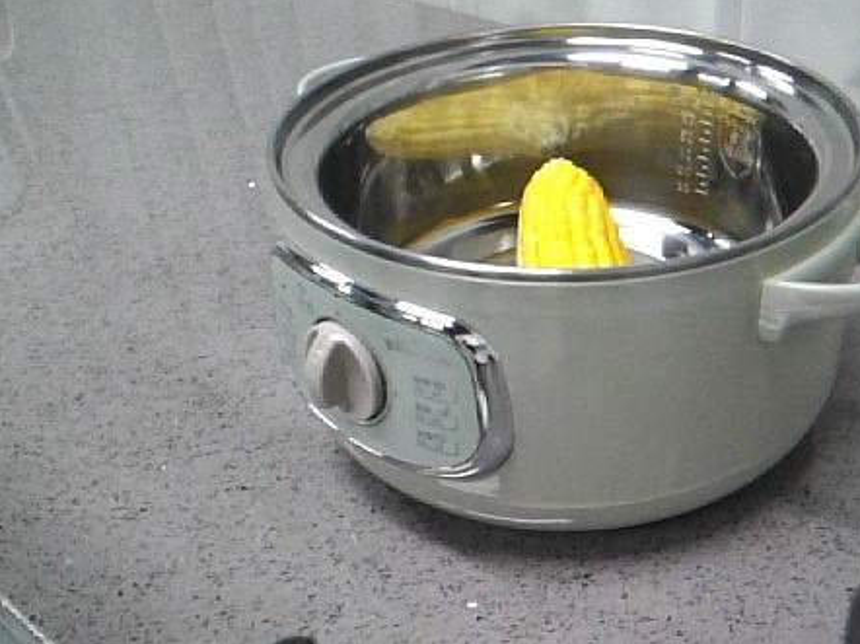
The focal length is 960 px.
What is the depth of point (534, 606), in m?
0.378
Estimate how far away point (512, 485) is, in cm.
35.9
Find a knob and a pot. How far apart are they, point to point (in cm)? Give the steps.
Knob: at (341, 370), depth ≈ 35.1 cm
Pot: at (553, 399), depth ≈ 33.4 cm
Gap across the image ≈ 7.9 cm
Depth gap = 35.1 - 33.4 = 1.7 cm
Straight-line distance = sqrt(gap across the image^2 + depth gap^2) = sqrt(7.9^2 + 1.7^2) = 8.1 cm
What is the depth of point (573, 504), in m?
0.365
